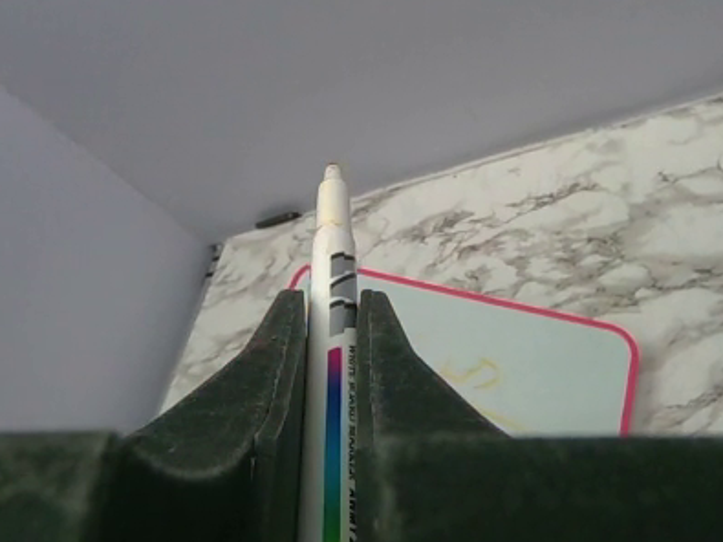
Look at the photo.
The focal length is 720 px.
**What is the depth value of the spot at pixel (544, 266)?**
70 centimeters

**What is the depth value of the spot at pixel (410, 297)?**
63 centimeters

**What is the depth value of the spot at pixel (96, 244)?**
99 centimeters

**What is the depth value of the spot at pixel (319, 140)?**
89 centimeters

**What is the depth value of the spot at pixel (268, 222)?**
105 centimeters

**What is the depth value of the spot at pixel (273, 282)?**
93 centimeters

